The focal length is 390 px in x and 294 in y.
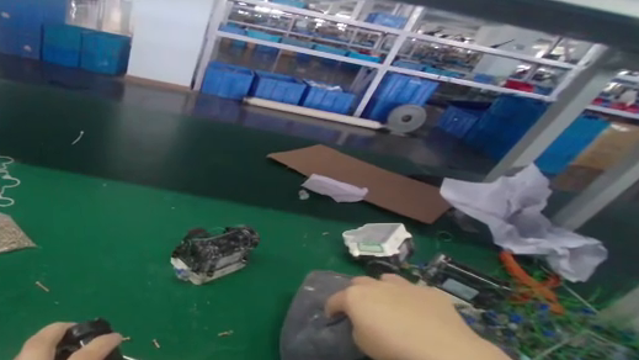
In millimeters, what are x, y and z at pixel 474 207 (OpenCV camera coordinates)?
(259, 66, 811)

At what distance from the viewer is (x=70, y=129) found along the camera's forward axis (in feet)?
10.536

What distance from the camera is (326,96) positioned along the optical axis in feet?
14.888

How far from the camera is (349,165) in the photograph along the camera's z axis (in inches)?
38.86

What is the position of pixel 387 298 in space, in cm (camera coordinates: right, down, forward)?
(4.5, 11.4, 31.0)

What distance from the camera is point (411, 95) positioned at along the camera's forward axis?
477.6 centimetres

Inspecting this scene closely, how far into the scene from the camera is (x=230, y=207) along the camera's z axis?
0.648 metres

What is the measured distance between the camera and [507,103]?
483.5cm

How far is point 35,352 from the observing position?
0.216 metres

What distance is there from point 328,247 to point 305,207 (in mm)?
153

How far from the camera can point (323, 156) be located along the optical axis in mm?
990

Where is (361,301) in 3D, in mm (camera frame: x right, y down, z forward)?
(28, 119, 312)

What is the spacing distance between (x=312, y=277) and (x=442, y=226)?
49.6cm

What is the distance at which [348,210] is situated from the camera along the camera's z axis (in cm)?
78.0
